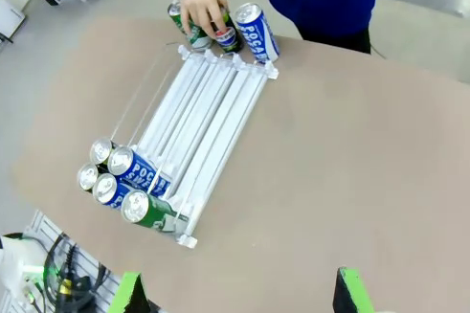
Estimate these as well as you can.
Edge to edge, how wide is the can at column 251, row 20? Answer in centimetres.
5.0
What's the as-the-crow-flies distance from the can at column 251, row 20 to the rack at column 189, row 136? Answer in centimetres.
25.7
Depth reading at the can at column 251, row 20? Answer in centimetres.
57.8
